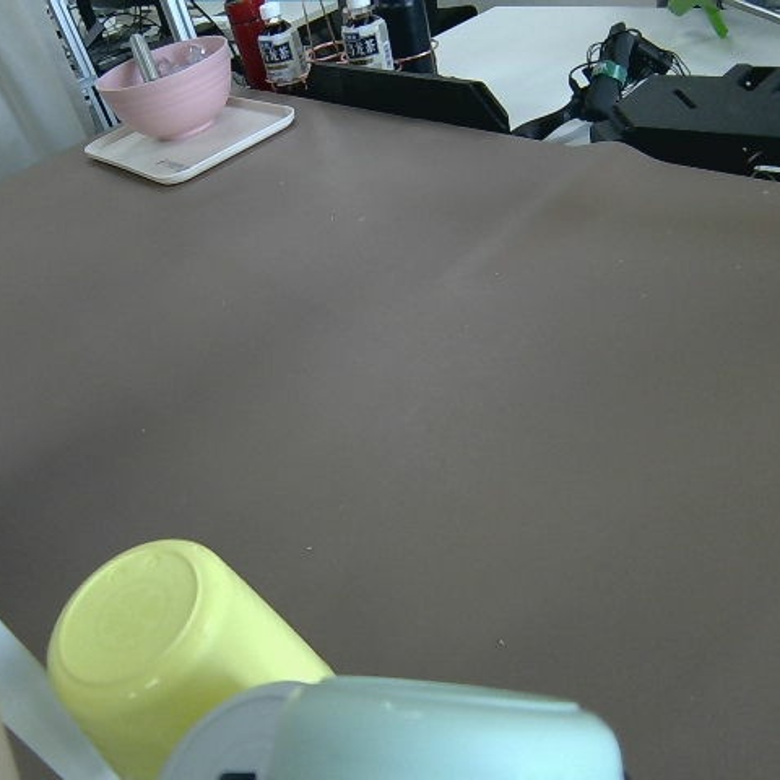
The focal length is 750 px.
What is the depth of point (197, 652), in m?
0.20
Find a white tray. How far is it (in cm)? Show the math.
Position in the image: (246, 121)
Opposite edges: (113, 164), (292, 116)
Apparent span = √((292 - 113)² + (164 - 116)²) = 185 px
Real span ≈ 26.0 cm
Distance from the camera = focal length × real span / apparent span = 750 × 26.0 / 185 = 105.4 cm
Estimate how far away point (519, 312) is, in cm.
55.6
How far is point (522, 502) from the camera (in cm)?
41.8
